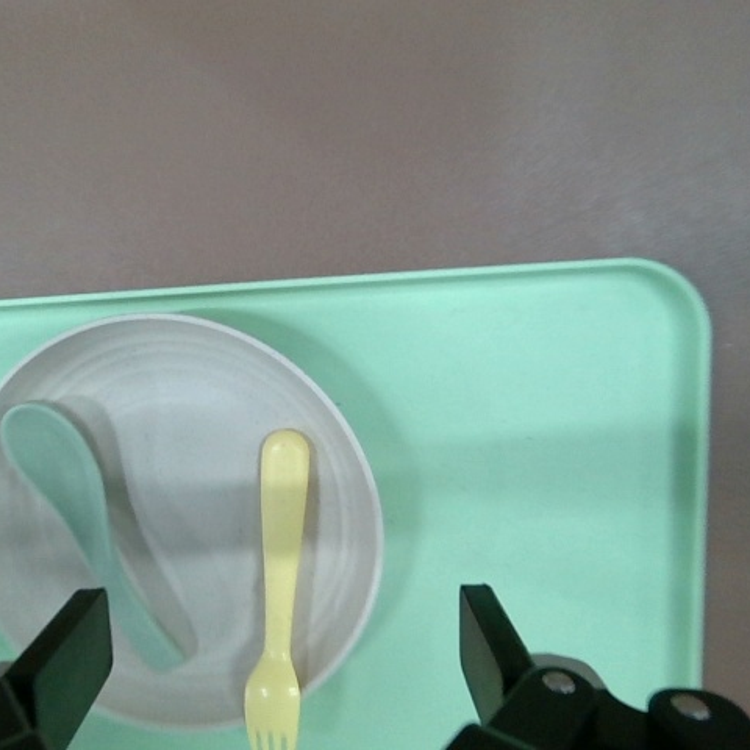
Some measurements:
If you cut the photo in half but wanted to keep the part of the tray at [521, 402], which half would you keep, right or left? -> Right
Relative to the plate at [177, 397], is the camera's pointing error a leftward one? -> No
